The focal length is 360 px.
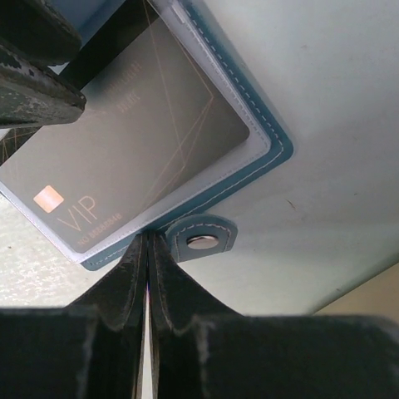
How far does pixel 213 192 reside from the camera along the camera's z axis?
13.3 cm

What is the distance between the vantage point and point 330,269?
0.502 ft

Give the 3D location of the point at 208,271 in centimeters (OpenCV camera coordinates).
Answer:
(0.4, 3.2, 15.9)

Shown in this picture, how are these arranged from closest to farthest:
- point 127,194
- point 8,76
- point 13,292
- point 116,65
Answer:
point 8,76 < point 116,65 < point 127,194 < point 13,292

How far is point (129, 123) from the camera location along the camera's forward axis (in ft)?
0.390

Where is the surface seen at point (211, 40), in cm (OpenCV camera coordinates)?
(0.3, -4.7, 10.8)

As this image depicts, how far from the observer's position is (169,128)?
12.0cm

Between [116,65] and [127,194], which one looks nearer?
[116,65]

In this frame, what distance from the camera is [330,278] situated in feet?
0.511

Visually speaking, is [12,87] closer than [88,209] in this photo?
Yes

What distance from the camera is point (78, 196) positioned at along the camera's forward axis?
13.4 cm

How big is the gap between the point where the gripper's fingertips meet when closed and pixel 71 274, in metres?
0.049

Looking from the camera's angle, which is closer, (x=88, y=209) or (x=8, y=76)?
(x=8, y=76)

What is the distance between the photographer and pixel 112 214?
138mm

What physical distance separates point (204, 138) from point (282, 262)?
0.064 m

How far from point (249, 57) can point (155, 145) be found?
4.0 centimetres

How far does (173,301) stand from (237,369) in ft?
0.168

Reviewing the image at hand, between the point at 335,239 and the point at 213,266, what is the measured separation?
0.049 meters

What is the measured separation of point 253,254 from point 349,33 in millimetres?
85

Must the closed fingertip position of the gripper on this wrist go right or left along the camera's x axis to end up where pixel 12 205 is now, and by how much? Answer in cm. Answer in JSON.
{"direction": "left", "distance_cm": 6.0}

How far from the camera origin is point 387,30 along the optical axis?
0.348 ft

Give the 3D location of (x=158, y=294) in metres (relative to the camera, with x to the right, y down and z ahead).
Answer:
(-0.010, 0.023, 0.084)

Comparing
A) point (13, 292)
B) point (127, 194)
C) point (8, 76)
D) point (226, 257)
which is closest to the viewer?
point (8, 76)

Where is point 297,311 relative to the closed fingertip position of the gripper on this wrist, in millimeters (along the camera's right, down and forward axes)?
(65, 34, 20)

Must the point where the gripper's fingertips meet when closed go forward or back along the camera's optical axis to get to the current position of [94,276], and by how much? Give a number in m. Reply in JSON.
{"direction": "forward", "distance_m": 0.019}

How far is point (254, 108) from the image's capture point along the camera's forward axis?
11.8cm

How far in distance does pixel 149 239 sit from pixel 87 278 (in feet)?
0.182
